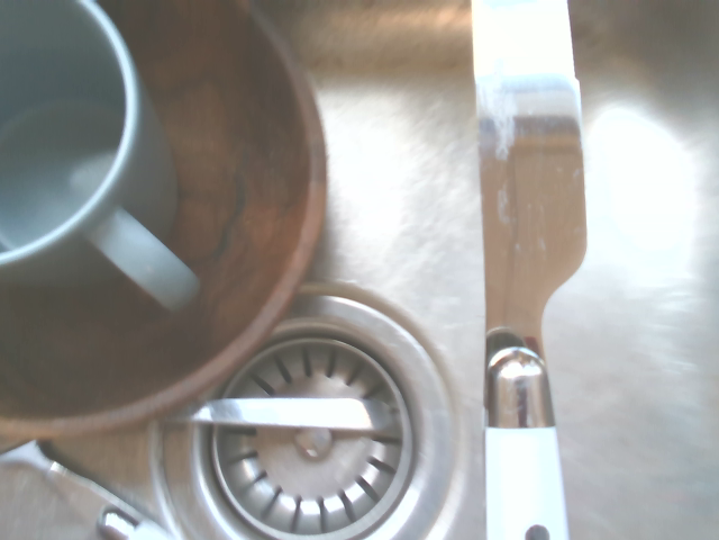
Range to the drain strainer at (310, 433)? [mm]
around 266 millimetres
Compute the depth of pixel (575, 477) in camera coordinates. [mm]
around 267 millimetres
What depth would a depth sensor at the camera report for pixel (609, 171)? [mm]
around 292 millimetres
does the camera sit more than 600 millimetres from pixel (227, 258)
(yes/no)
no
Can you estimate how far pixel (352, 298) is from the drain strainer at (310, 433)? [mm]
around 56 millimetres
depth of pixel (352, 298)
[mm]
around 279 millimetres
Range to pixel (601, 114)? [mm]
around 297 millimetres
